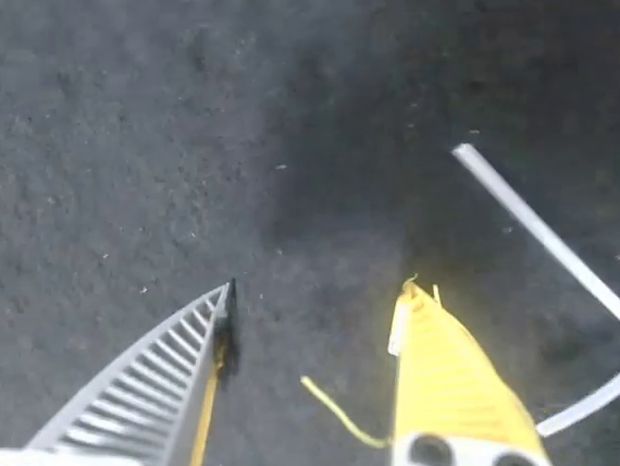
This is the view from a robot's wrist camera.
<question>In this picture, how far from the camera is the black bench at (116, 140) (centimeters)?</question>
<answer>14.7 centimetres</answer>
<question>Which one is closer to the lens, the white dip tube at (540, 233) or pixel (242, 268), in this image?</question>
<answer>The white dip tube at (540, 233)</answer>
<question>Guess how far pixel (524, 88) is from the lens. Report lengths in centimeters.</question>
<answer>12.0 centimetres</answer>
